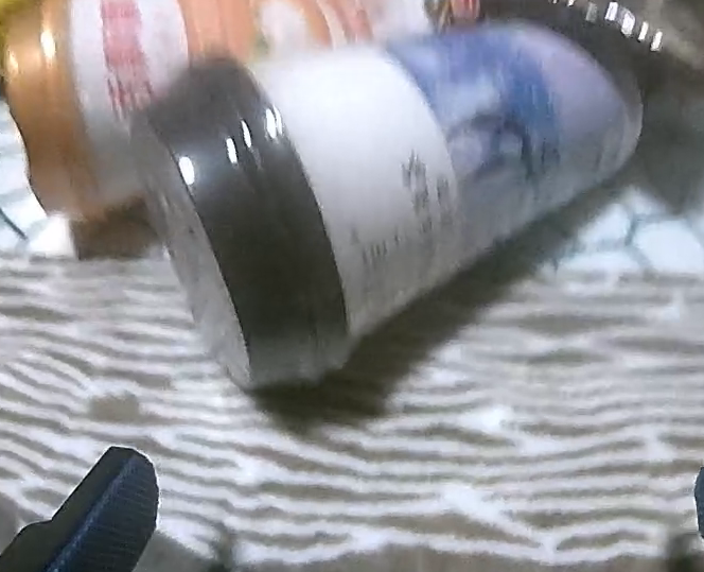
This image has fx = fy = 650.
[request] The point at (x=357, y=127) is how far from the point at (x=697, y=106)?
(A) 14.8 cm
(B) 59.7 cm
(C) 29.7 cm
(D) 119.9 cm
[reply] (A)
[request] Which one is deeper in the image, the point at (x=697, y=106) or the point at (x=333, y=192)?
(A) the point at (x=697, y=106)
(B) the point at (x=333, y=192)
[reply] (A)
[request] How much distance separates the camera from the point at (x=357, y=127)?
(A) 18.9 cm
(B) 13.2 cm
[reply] (B)
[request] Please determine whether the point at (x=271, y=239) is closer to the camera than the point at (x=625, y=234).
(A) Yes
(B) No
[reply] (A)
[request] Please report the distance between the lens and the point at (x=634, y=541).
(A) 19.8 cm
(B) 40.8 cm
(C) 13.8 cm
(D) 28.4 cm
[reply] (C)
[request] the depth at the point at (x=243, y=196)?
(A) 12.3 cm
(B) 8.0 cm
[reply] (A)
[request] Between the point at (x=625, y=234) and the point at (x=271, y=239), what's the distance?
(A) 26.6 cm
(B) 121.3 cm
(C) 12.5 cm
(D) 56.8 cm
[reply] (C)
